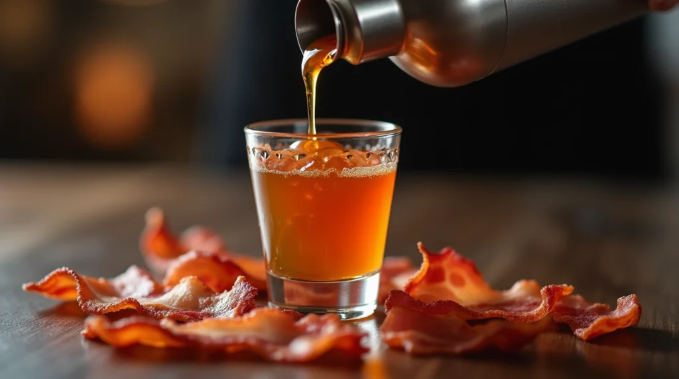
Prompt: Give the 3D distance separating the crispy bacon strip @ 239,334 and the glass rim @ 323,121. I need it in centimeters.
Response: 10.1 cm

Prompt: Is the crispy bacon strip @ 239,334 the larger one, or is the glass base @ 327,295?
Response: The crispy bacon strip is the bigger object.

Prompt: How wide must the gripper open to fit around the shot glass @ 323,211, in centimeters?
Response: That'd be about 4.2 cm.

Prompt: Which lies at a shorter distance from the camera: the glass rim @ 323,121 or the crispy bacon strip @ 239,334?
Response: The crispy bacon strip is nearer.

